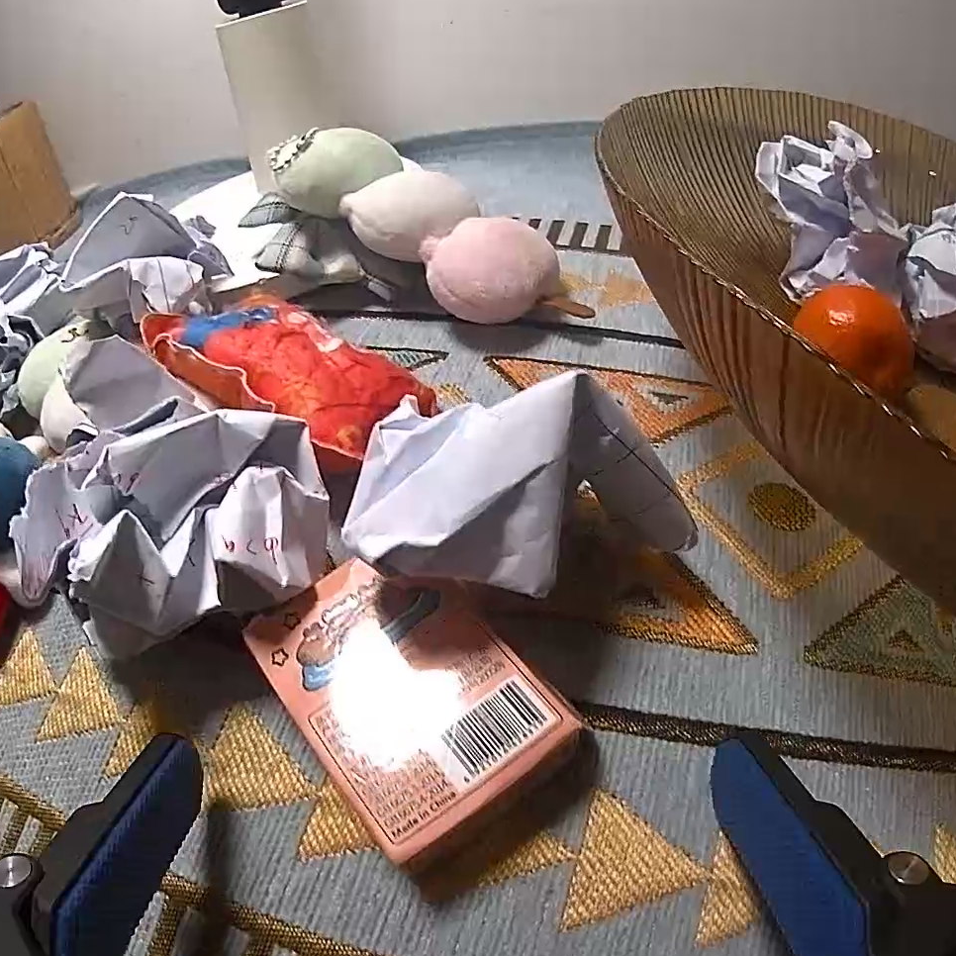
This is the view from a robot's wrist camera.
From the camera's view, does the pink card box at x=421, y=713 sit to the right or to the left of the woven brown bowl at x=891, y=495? left
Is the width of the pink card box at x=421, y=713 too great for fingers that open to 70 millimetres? No.
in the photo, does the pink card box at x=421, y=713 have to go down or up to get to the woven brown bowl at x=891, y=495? up
